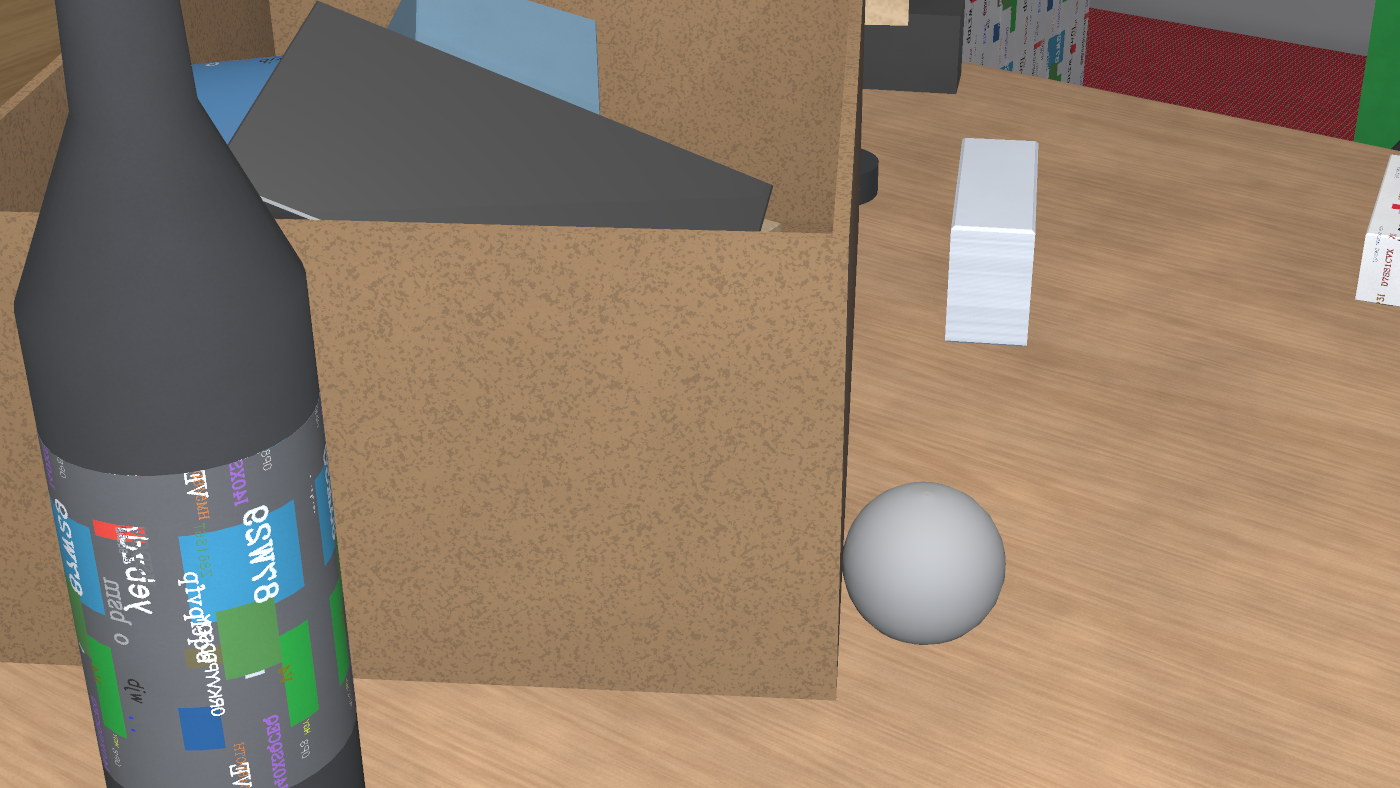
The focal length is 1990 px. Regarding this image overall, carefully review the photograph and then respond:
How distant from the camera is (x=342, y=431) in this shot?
64.0cm

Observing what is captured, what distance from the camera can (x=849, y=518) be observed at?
77.5 centimetres

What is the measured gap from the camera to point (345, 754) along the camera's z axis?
594 millimetres

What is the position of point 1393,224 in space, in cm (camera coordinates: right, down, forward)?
(32.4, -7.9, 93.1)

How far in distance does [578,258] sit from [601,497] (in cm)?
8.5

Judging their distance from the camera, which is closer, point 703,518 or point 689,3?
point 703,518

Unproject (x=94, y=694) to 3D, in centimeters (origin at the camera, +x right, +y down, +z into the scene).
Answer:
(-17.3, 8.6, 56.8)

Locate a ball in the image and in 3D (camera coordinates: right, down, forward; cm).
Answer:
(923, 563), at (7.5, 5.7, 66.8)

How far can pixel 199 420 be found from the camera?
20.14 inches

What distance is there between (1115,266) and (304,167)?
469 millimetres

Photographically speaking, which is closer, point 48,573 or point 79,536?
point 79,536

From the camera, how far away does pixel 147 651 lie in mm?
543

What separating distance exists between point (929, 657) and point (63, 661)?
30.2cm

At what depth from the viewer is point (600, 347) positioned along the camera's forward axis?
0.617 metres

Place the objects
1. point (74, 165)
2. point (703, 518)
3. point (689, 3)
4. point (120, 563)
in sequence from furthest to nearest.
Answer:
1. point (689, 3)
2. point (703, 518)
3. point (120, 563)
4. point (74, 165)

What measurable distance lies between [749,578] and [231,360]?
210mm

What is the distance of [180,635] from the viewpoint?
54.0 cm

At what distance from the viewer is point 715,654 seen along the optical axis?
669 mm
